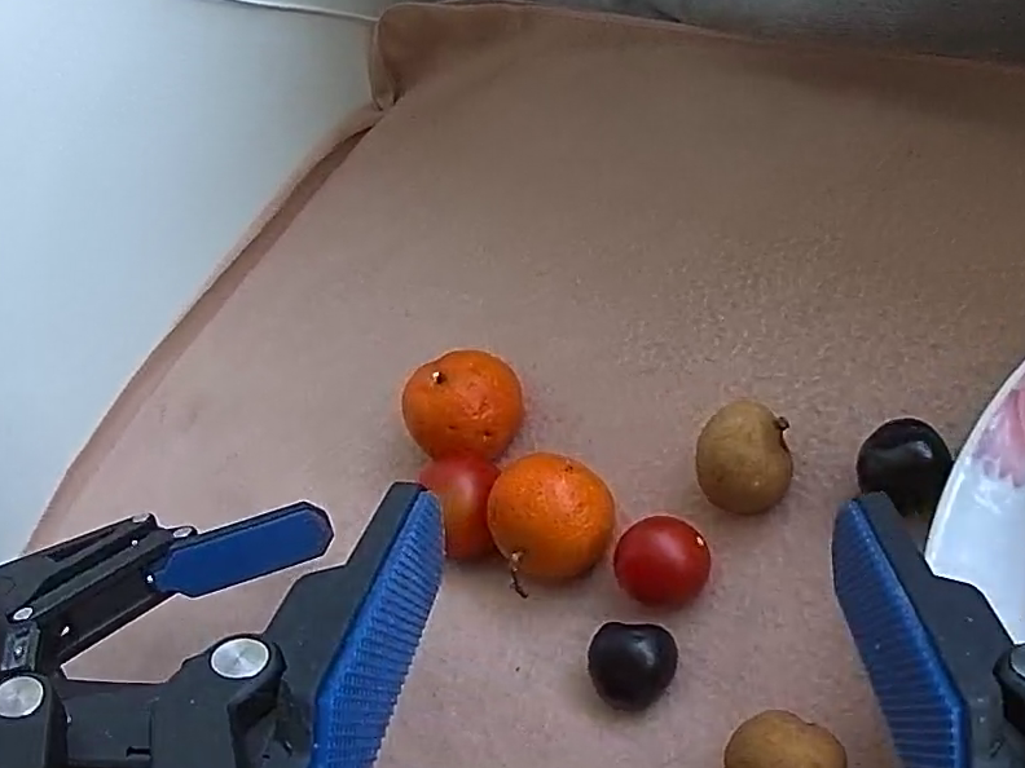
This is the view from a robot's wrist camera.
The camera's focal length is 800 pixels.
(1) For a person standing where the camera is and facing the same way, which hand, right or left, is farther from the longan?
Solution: Left.
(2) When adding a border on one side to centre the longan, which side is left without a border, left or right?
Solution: Left.
